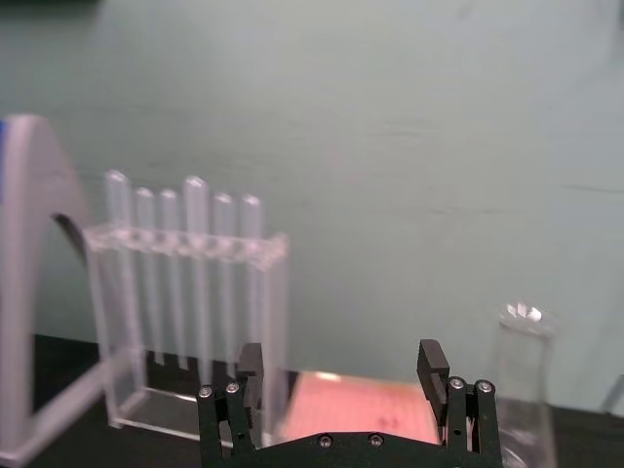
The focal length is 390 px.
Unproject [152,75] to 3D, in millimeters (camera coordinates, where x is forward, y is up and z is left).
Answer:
(684, 286, 284)

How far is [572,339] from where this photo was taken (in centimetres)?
70.5

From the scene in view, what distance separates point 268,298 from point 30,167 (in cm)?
21.6

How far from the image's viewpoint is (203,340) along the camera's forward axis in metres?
0.341

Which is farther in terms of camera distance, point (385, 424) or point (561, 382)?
point (561, 382)

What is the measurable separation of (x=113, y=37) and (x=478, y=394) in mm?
790

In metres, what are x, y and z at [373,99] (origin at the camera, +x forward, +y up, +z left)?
(0.633, 0.223, -0.103)

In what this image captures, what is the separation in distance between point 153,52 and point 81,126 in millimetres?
211

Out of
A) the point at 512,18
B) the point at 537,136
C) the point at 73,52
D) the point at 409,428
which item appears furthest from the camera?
the point at 73,52

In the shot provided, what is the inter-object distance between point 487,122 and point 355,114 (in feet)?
0.700

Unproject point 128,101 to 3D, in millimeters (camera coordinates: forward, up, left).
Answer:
(705, 246, 339)

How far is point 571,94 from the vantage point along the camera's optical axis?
1.917 ft

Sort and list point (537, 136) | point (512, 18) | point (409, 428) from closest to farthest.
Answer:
point (409, 428)
point (512, 18)
point (537, 136)

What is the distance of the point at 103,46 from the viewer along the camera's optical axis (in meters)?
0.684

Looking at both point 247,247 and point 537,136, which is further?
point 537,136

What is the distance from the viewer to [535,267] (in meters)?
0.675

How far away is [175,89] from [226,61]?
0.107 metres

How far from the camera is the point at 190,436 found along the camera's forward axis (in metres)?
0.345

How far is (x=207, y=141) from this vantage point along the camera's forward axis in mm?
701

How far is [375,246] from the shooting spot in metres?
0.711

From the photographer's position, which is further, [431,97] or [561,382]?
[561,382]

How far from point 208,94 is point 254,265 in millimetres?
491

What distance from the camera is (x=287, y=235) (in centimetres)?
73.2
